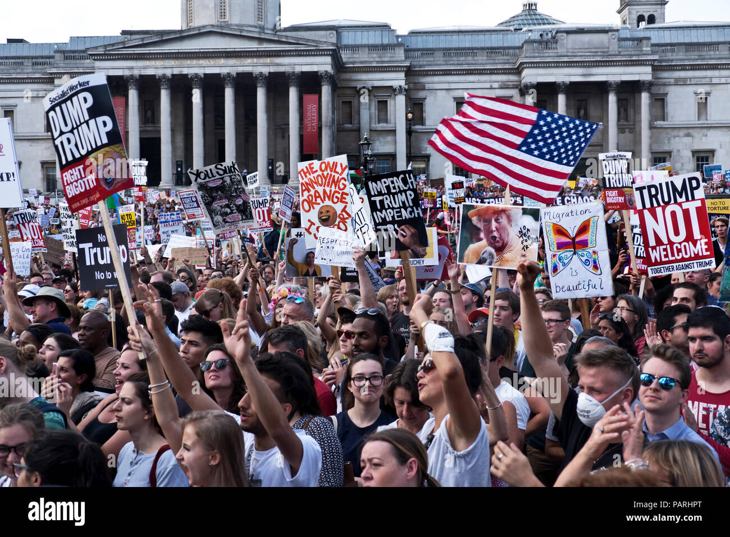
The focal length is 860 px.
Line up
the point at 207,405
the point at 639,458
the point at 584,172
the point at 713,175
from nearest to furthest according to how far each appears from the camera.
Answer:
the point at 639,458 → the point at 207,405 → the point at 713,175 → the point at 584,172

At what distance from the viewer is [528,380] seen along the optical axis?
5570 mm

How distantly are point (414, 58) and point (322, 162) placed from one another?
52.7 metres

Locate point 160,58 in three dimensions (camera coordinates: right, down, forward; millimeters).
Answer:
(-13309, -13675, 55875)

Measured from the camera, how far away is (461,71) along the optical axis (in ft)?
202

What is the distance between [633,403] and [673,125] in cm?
6104

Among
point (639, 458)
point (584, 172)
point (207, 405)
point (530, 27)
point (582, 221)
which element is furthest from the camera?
point (530, 27)

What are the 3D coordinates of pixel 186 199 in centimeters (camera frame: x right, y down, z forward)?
(-327, -126, 1572)

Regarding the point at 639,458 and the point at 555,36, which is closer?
the point at 639,458

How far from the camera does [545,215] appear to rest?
30.2 ft

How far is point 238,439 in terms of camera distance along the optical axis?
3.86 m

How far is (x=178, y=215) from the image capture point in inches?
766

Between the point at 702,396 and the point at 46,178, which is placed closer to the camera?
the point at 702,396

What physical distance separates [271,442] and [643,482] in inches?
78.9

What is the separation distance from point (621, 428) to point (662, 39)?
72080 millimetres

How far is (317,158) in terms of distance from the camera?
56.1 metres

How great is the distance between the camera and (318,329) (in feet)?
26.1

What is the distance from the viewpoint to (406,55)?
62.2 m

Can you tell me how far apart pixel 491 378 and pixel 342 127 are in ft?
184

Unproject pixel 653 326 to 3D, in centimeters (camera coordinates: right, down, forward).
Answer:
(235, 47, 700)

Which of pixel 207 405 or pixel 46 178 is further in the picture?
pixel 46 178

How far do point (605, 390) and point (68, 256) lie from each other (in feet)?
65.8

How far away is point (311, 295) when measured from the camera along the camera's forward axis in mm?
10727
